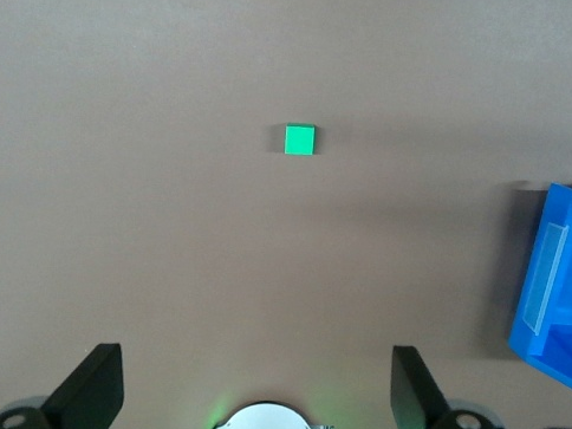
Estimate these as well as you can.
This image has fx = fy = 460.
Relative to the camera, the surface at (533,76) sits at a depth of 56.6 centimeters.
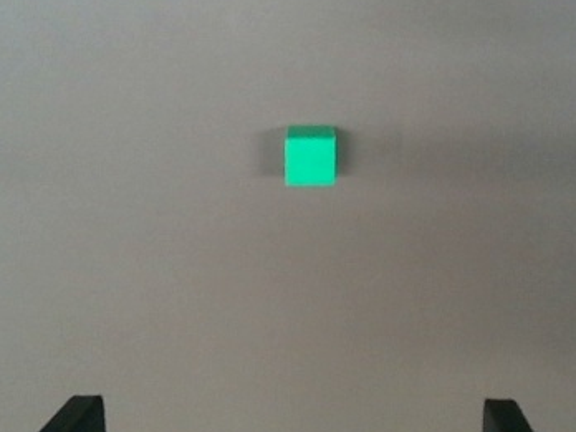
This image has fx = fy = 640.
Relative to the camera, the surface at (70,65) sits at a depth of 46.4 centimeters.
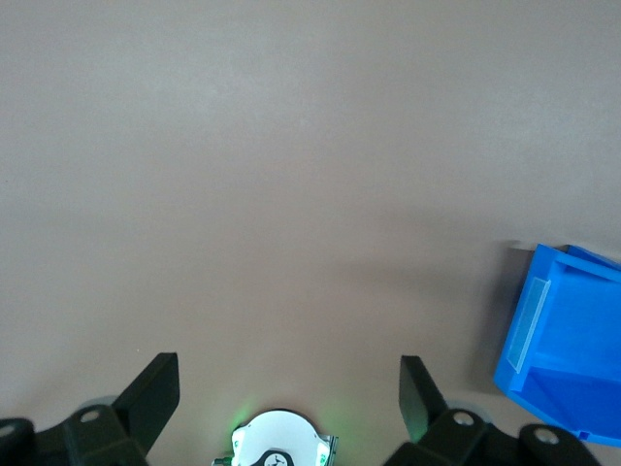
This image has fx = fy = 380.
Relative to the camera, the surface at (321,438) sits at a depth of 70.1 centimeters.
